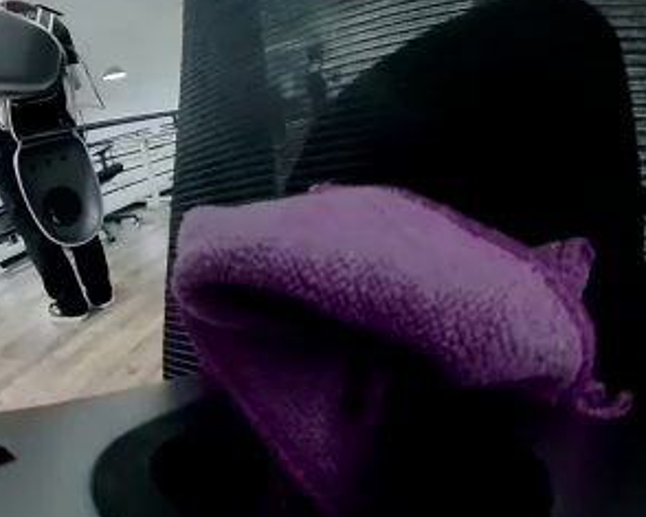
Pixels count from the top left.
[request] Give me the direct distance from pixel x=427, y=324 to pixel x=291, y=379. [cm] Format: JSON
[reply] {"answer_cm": 3.8}
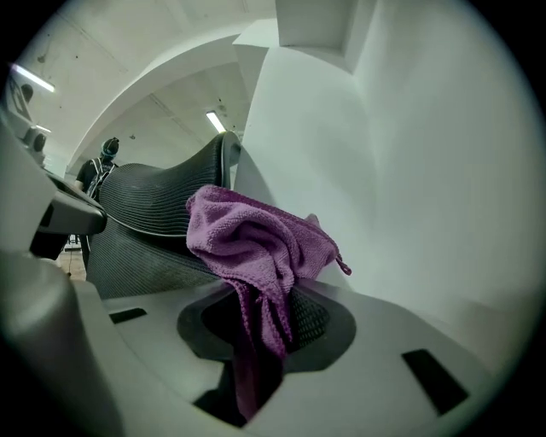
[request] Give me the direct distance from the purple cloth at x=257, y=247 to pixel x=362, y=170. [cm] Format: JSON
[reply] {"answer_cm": 16.6}
